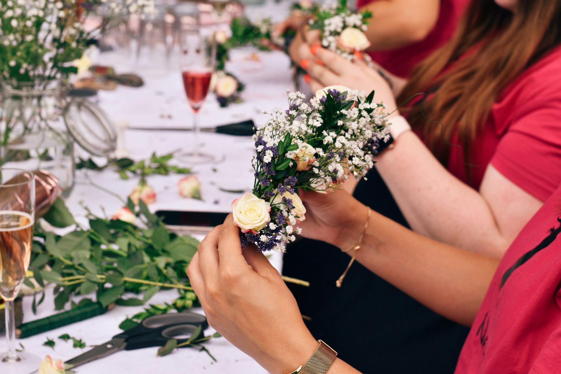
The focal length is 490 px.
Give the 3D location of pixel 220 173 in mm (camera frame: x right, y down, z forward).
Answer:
(-180, -40, 1475)

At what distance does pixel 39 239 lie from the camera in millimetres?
1008

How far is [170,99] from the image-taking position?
2.04m

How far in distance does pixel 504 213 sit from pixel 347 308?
0.45m

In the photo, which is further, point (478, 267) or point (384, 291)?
point (384, 291)

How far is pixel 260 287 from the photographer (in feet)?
2.05

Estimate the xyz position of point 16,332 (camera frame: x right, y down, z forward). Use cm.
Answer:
(-43, 24, 80)

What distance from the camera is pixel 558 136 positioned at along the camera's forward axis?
1055mm

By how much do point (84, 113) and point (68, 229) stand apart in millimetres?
354

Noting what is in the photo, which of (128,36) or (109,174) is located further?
(128,36)

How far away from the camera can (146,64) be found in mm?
2406

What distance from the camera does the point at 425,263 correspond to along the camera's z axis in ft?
3.56

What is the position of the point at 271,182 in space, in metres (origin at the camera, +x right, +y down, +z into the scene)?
(-0.01, -0.01, 0.65)

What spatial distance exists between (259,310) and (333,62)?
37.4 inches

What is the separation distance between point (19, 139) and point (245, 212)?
80 centimetres

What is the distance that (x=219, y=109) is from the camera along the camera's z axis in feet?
6.49

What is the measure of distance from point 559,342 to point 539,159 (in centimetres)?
58

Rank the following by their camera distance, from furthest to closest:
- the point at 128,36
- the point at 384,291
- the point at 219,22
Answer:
the point at 219,22, the point at 128,36, the point at 384,291

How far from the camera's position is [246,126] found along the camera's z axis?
1592mm

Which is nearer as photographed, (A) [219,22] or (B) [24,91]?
(B) [24,91]

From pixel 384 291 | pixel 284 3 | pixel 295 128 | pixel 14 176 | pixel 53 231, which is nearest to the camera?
pixel 295 128

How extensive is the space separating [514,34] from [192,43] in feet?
3.07

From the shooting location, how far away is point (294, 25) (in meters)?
2.45
